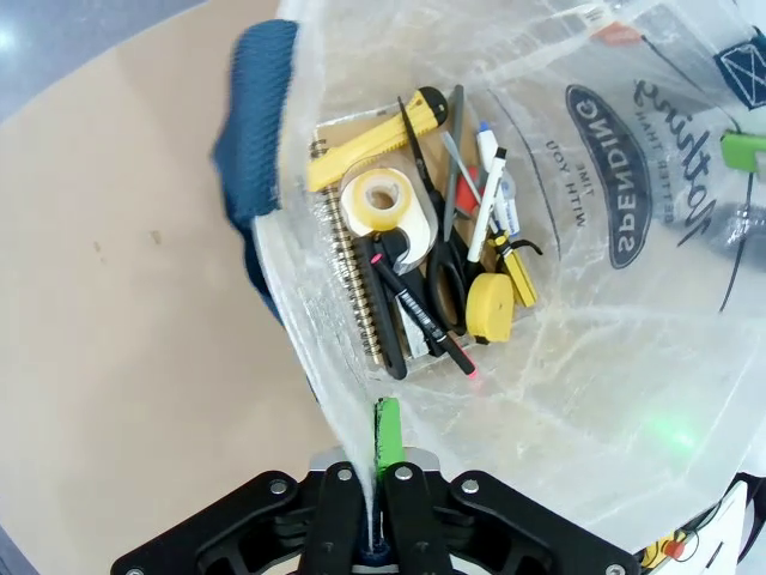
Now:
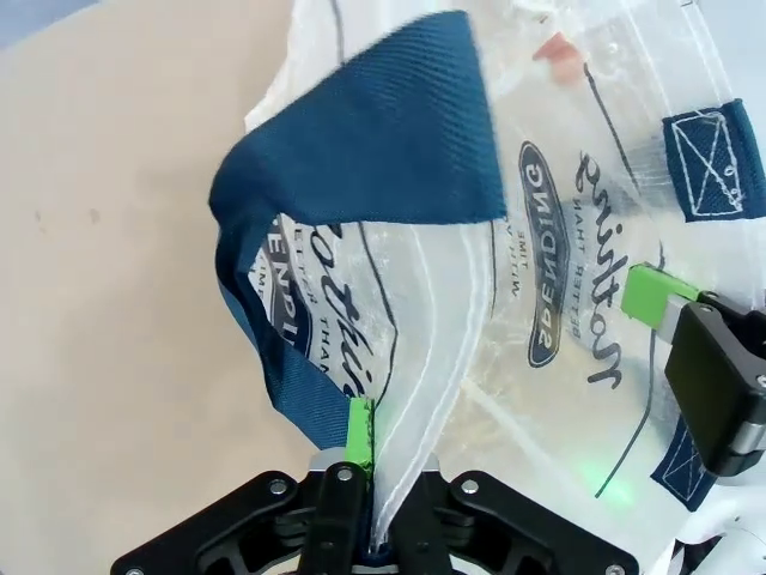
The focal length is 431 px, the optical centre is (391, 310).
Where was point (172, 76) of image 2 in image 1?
[212, 90]
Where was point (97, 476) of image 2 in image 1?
[184, 494]
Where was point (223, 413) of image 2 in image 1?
[309, 407]
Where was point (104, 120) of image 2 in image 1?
[151, 139]
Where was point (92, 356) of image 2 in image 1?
[169, 370]
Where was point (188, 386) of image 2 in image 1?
[271, 385]
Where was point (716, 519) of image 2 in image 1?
out of view
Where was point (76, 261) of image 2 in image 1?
[141, 278]
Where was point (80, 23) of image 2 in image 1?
[109, 53]
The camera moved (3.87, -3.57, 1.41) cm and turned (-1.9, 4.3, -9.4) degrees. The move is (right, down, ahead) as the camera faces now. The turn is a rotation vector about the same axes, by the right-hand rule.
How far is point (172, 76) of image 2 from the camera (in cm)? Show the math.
Match in image 1: (212, 90)
Lens distortion: too large to triangulate
Depth by eye ≈ 30.9 cm
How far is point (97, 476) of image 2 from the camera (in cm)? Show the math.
Match in image 1: (184, 494)
Lens distortion: too large to triangulate
Depth by eye ≈ 35.3 cm
